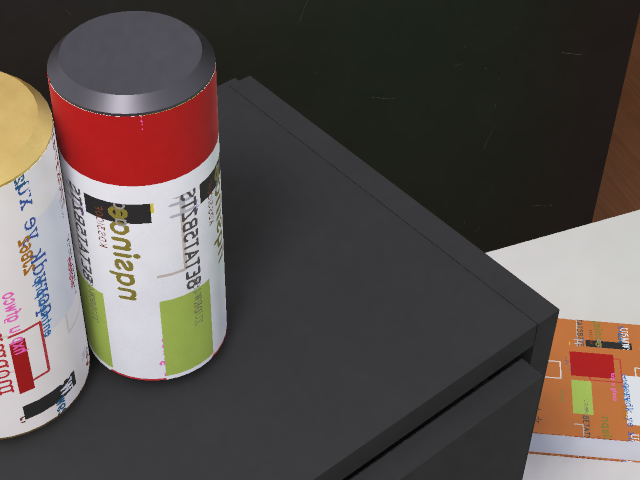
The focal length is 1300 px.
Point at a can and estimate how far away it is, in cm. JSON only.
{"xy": [143, 190], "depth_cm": 41.4}
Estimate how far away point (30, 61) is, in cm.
122.7
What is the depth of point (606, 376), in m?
1.048
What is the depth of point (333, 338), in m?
0.503
